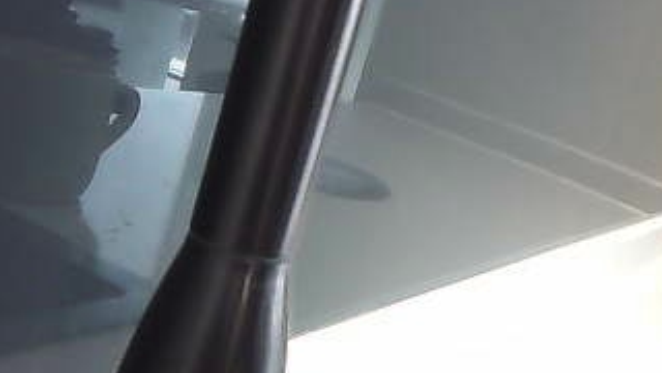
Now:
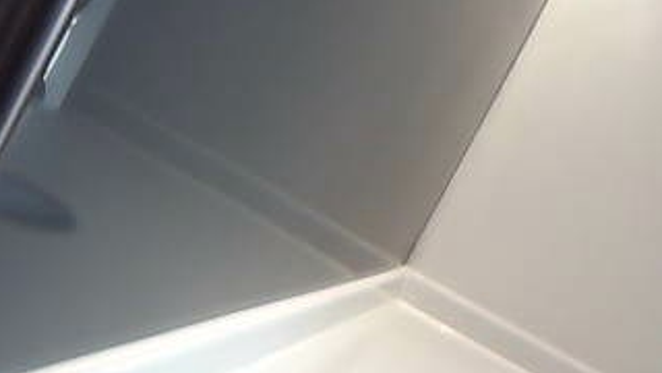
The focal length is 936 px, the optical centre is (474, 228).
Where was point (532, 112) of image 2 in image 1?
out of view
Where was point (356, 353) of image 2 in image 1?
out of view
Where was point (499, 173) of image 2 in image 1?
out of view
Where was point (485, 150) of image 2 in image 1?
out of view
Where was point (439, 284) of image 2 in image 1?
out of view
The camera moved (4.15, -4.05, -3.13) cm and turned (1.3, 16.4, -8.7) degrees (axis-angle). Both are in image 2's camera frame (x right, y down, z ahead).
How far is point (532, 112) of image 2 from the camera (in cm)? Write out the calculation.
In image 1: out of view, so can't triangulate
Depth by eye ≈ 139.9 cm
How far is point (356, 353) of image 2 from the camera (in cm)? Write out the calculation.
In image 1: out of view, so can't triangulate
Depth by eye ≈ 106.7 cm
